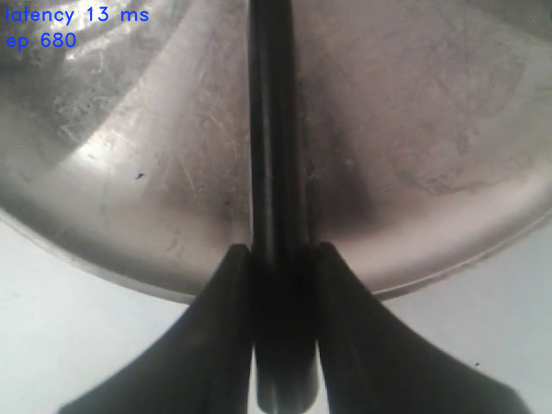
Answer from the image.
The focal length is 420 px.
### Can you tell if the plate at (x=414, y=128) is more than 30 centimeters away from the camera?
No.

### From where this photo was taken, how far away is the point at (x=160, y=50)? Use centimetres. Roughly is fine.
14 centimeters.

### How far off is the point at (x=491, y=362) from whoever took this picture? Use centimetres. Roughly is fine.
16 centimeters.

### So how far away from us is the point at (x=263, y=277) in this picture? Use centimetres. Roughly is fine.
11 centimeters.

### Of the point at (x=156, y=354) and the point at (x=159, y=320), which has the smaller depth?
The point at (x=156, y=354).

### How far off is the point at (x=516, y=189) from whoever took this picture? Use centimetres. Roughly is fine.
14 centimeters.

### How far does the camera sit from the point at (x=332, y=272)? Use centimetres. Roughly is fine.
10 centimeters.

